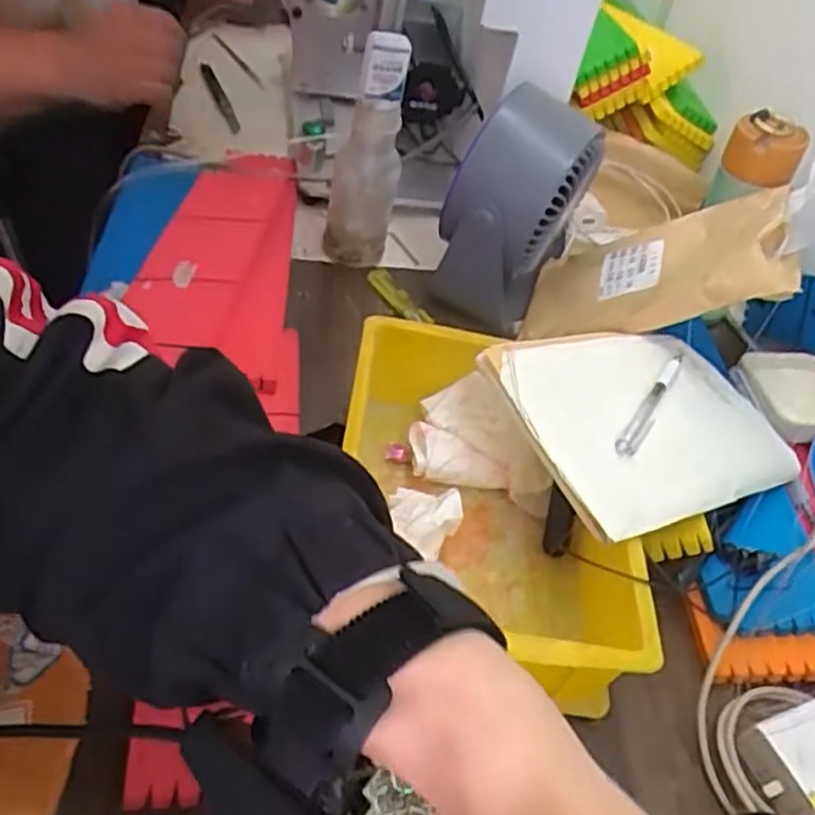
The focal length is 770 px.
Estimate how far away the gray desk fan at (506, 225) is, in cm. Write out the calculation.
Edge pixels: (561, 101), (456, 310)
Actual size: about 19.9 cm
Apparent size = sqrt((561 - 456)^2 + (310 - 101)^2) = 234 px
Depth = focal length * actual size / apparent size = 770 * 19.9 / 234 = 65.5 cm
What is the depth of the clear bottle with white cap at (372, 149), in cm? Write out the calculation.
Edge pixels: (398, 33), (346, 265)
Actual size: about 20.5 cm
Apparent size = sqrt((398 - 346)^2 + (265 - 33)^2) = 238 px
Depth = focal length * actual size / apparent size = 770 * 20.5 / 238 = 66.3 cm
